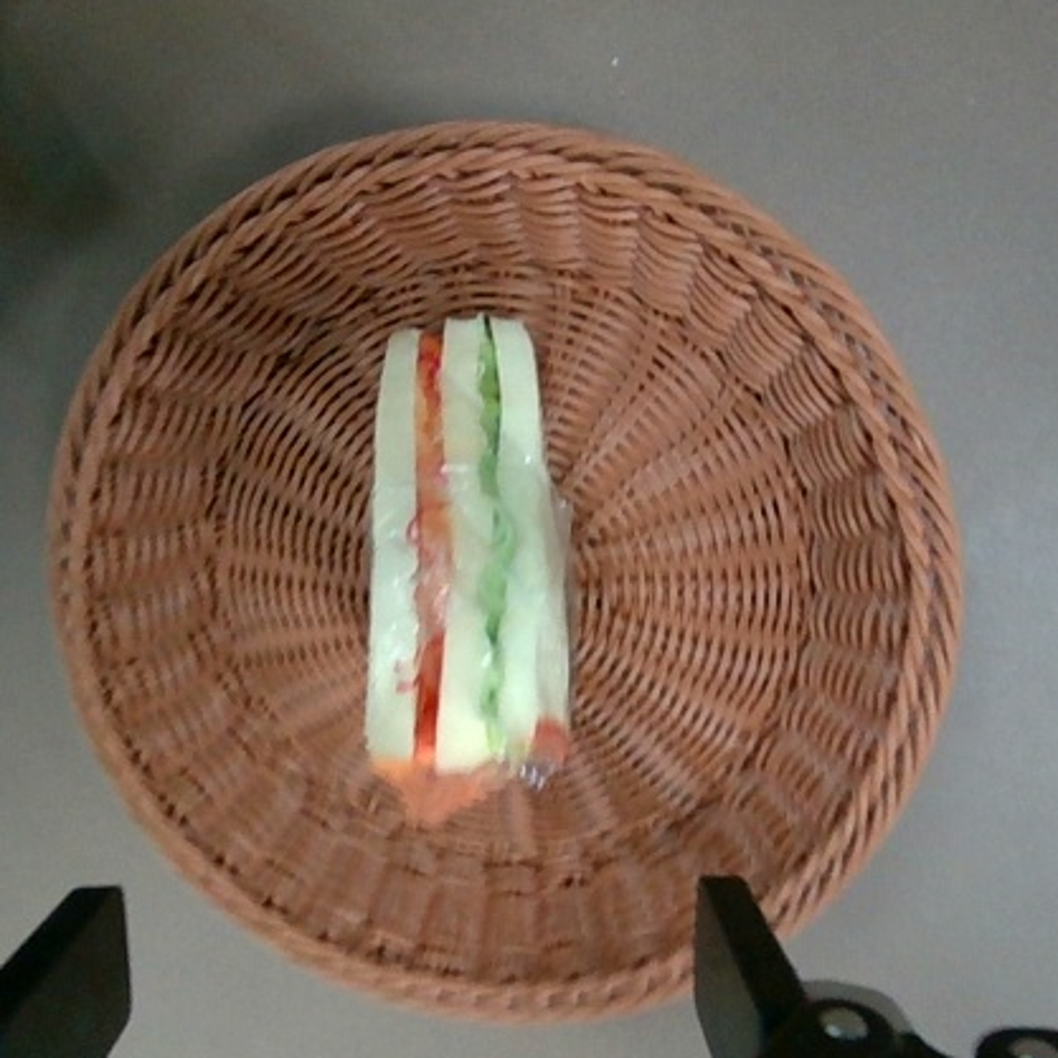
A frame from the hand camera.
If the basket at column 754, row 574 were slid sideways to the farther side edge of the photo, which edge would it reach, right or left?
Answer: left
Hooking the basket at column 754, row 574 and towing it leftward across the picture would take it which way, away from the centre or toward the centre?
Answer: toward the centre
